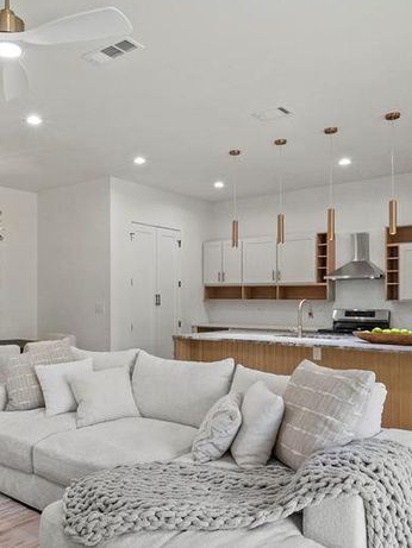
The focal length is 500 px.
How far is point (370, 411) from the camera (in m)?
2.28
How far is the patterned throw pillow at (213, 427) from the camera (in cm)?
252.5
